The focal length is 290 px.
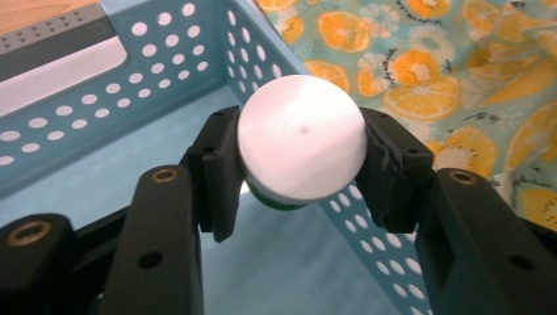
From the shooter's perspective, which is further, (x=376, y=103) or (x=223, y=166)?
(x=376, y=103)

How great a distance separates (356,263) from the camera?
0.19 meters

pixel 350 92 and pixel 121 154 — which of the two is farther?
pixel 350 92

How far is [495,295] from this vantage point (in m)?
0.04

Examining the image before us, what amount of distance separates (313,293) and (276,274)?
2.5 cm

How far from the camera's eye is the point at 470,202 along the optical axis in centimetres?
6.3

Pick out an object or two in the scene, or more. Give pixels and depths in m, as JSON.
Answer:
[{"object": "white-capped bottle", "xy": [301, 137], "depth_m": 0.080}]

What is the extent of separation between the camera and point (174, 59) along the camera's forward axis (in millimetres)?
187

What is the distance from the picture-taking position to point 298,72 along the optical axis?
0.460 ft

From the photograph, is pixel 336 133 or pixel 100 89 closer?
pixel 336 133

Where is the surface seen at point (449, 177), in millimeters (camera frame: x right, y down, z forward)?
(43, 5, 72)

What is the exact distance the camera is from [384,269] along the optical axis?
16.5 cm

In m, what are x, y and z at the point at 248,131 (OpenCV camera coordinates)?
(-0.009, -0.008, 0.083)

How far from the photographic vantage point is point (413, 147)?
0.243 feet

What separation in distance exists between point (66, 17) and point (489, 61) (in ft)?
1.06

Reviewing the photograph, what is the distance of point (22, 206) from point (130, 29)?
132 millimetres

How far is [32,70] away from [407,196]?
0.593 ft

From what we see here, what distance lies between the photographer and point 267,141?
0.265 feet
